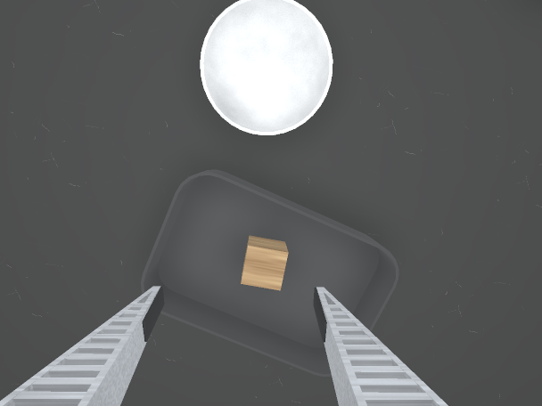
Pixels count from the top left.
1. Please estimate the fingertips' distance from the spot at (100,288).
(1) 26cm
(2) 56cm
(1)
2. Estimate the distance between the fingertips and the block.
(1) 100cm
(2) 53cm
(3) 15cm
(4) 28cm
(3)
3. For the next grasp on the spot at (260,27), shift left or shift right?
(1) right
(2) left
(1)
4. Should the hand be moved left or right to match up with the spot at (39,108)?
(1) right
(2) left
(2)
